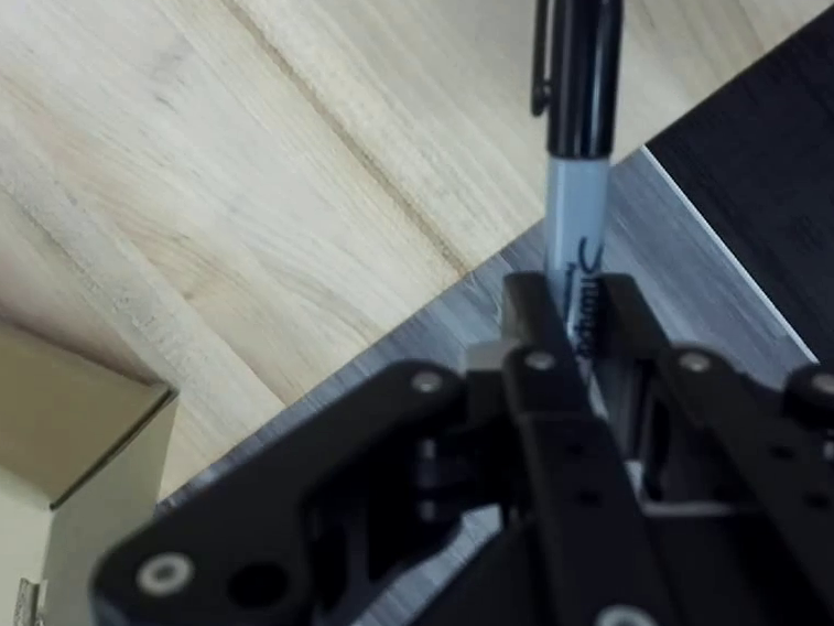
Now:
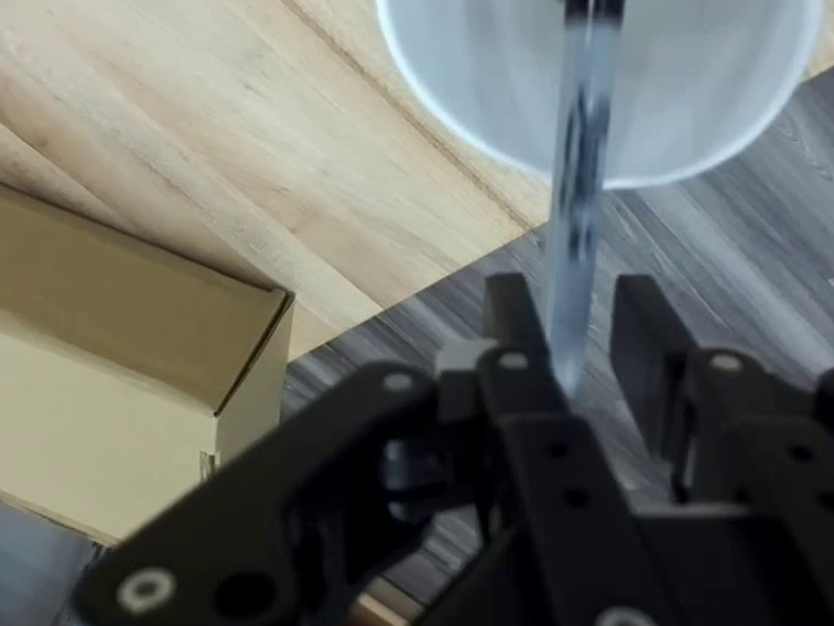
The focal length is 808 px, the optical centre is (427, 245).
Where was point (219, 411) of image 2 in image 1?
[59, 503]
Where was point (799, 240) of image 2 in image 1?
hidden
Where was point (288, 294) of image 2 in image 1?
[170, 390]
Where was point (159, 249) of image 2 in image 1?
[20, 329]
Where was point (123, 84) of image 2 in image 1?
[17, 105]
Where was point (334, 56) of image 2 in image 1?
[261, 55]
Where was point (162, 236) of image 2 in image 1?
[27, 315]
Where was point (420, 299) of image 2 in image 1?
hidden
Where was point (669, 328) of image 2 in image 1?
on the gripper
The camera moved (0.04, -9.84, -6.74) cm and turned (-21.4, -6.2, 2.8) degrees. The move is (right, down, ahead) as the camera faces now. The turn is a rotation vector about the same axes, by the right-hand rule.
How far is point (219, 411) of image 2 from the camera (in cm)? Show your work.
In image 1: (59, 503)
Lens distortion: small
Corrected for the turn = (59, 503) rotated by (21.4, 6.2, -2.8) degrees = (180, 203)
Disparity in y = 203 − 411 = -208 px
Pixels from centre = 203 − 245 = -42 px
Depth = (focal length × move down − pixels from centre × move ahead) / disparity = (808 × (-9.84) − (-42) × (-6.74)) / (-208) = (-7950.72 − 283.08) / (-208) = -8233.8 / (-208) = 39.6 cm
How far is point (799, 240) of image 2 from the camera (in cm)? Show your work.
In image 1: hidden, so can't triangulate
Depth by eye ≈ 139.0 cm
